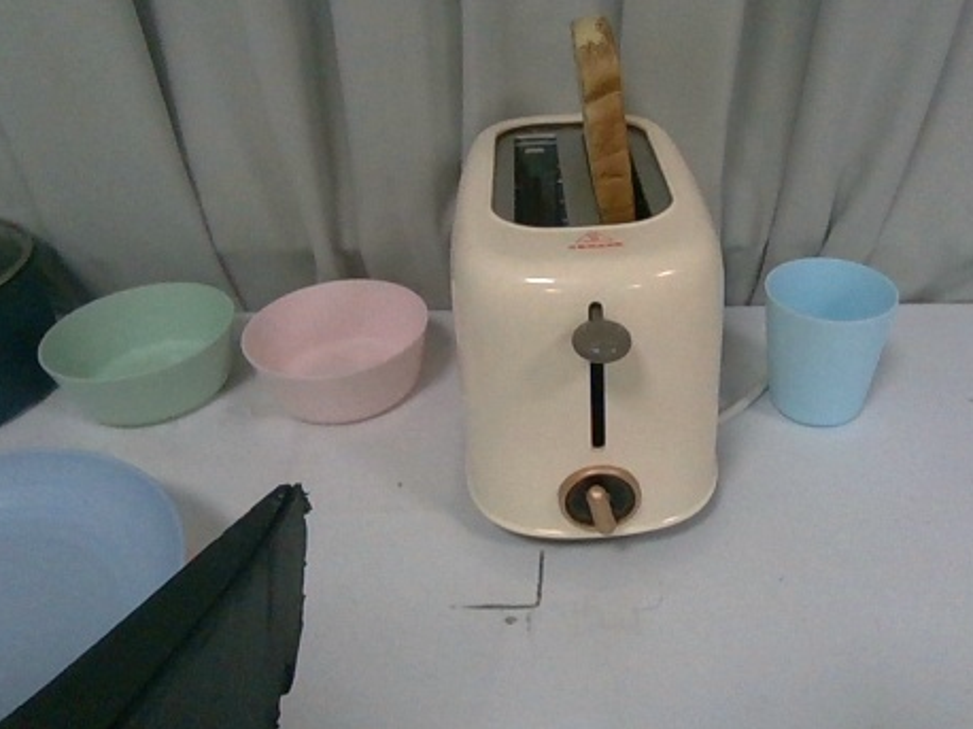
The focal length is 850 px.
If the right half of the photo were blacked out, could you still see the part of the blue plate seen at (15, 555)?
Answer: Yes
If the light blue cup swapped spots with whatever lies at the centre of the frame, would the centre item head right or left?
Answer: Right
